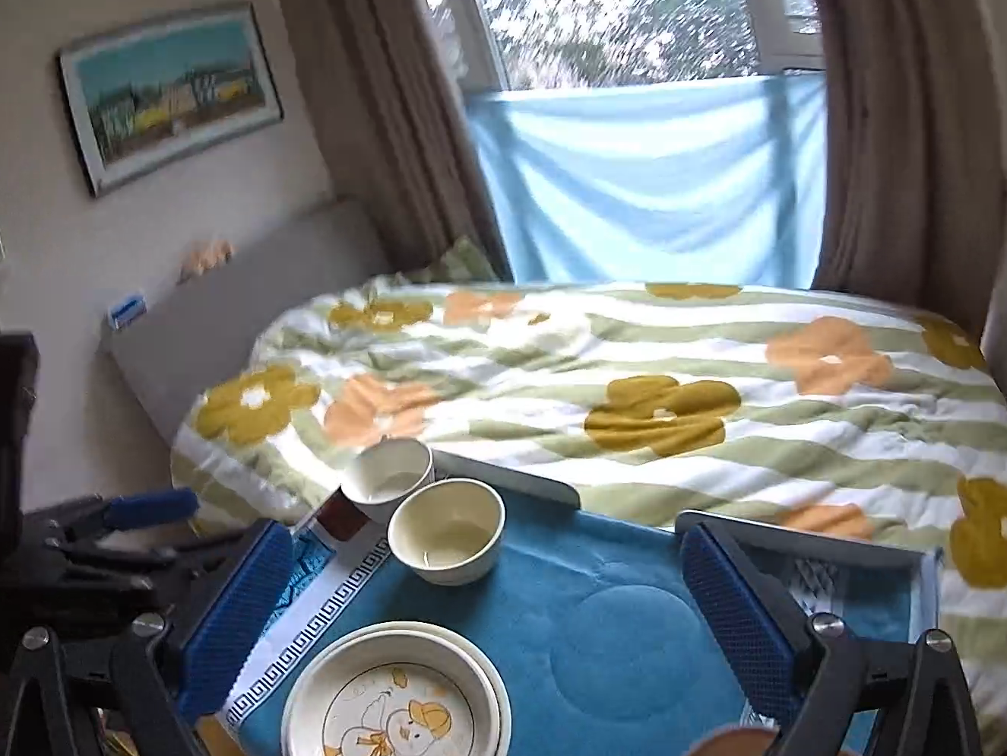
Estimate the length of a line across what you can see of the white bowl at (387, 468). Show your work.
Physical size ≈ 11.8 cm
Opposite edges: (345, 496), (428, 448)
Size in pixels = √((428 - 345)² + (496 - 448)²) = 96 px
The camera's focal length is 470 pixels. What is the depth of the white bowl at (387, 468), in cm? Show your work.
Depth = focal length · physical size / size in pixels = 470 · 11.8 / 96 = 57.8 cm
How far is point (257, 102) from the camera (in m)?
1.299
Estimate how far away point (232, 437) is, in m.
0.968
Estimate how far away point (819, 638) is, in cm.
6.1
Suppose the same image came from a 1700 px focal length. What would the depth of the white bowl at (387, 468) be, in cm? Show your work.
Depth = focal length · physical size / size in pixels = 1700 · 11.8 / 96 = 209.0 cm
